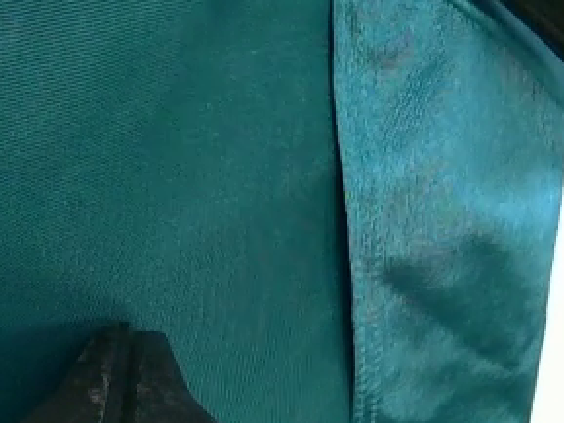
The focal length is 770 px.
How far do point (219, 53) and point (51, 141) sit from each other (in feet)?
0.120

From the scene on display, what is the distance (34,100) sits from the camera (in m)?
0.119

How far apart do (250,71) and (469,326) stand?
103mm

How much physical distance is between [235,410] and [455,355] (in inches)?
2.83

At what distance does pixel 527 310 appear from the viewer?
227 mm

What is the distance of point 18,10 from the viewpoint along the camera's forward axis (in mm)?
114

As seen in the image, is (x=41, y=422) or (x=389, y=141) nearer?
(x=41, y=422)

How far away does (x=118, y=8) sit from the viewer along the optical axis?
4.92 inches

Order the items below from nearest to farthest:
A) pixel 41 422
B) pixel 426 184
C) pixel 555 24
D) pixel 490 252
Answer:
pixel 41 422
pixel 555 24
pixel 426 184
pixel 490 252

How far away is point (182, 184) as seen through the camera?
0.144 metres

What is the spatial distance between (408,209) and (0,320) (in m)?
0.098

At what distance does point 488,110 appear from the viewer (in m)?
0.189

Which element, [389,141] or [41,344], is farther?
[389,141]

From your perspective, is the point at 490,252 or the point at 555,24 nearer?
the point at 555,24

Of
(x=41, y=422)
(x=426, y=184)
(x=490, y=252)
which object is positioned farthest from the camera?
(x=490, y=252)

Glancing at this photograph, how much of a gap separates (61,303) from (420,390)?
0.113 meters

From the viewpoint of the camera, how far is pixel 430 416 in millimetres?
216

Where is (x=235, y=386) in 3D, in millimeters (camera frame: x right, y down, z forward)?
(-10, 39, 168)

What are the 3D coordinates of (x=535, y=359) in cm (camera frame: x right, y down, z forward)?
(7.5, 4.5, 23.9)

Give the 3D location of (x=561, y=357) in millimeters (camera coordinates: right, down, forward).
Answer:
(94, 50, 274)

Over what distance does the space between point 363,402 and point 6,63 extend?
0.126m

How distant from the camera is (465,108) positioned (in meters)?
0.184

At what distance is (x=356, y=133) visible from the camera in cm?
16.9
